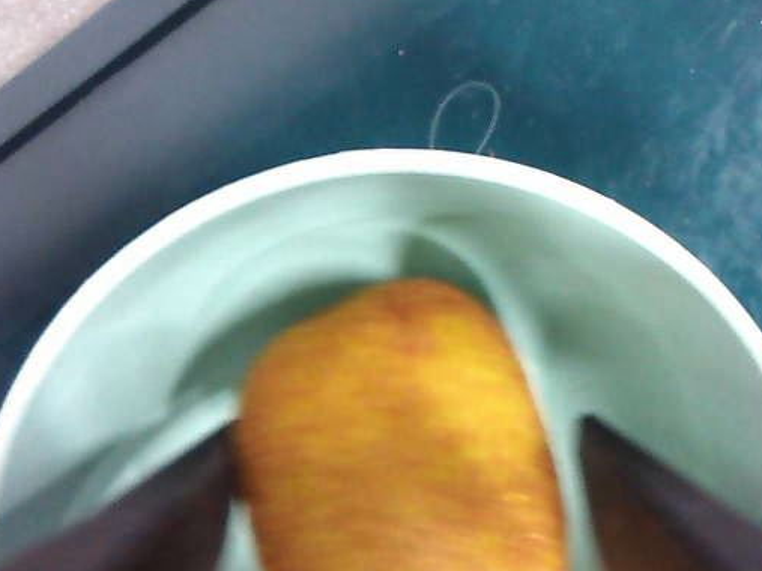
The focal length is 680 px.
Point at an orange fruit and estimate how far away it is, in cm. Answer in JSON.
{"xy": [402, 490], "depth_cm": 10.1}
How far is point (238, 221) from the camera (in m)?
0.108
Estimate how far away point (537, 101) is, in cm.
15.2
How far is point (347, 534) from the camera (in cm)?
10.0
